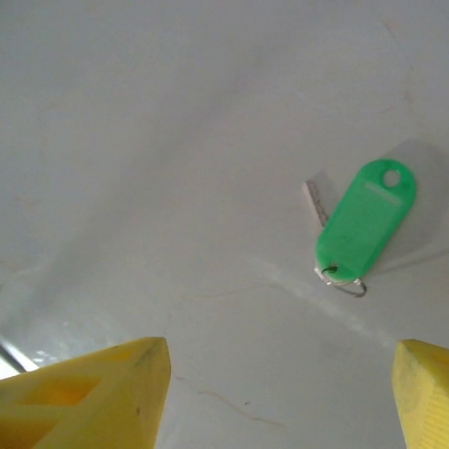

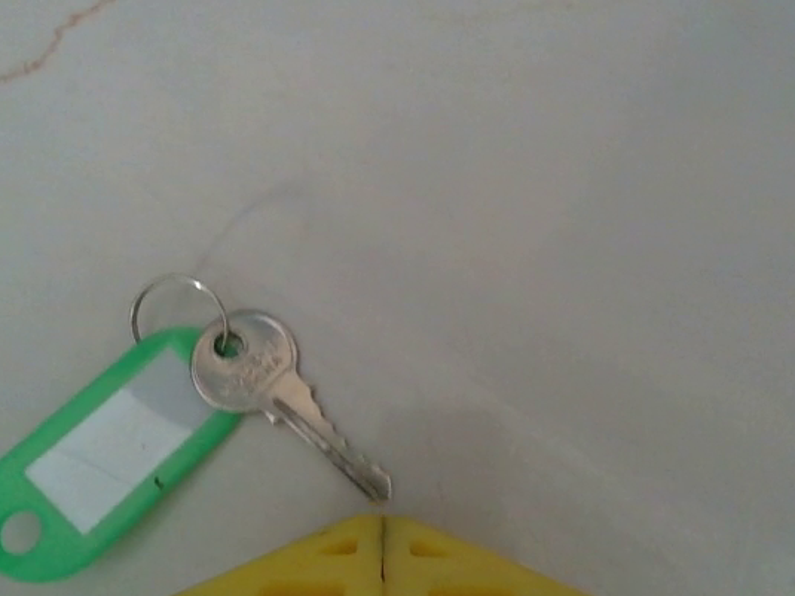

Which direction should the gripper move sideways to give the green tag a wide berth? Right
